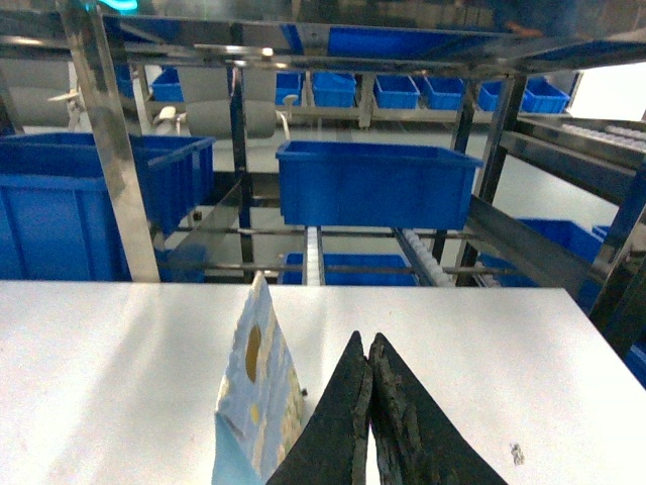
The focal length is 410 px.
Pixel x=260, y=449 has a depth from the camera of 24.8 centimetres.
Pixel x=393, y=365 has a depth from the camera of 8.5 centimetres.
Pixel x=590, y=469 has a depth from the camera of 34.4 centimetres.
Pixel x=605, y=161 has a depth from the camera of 77.2 centimetres.
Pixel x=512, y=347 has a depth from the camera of 46.5 centimetres.
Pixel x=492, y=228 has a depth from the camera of 97.0 centimetres.
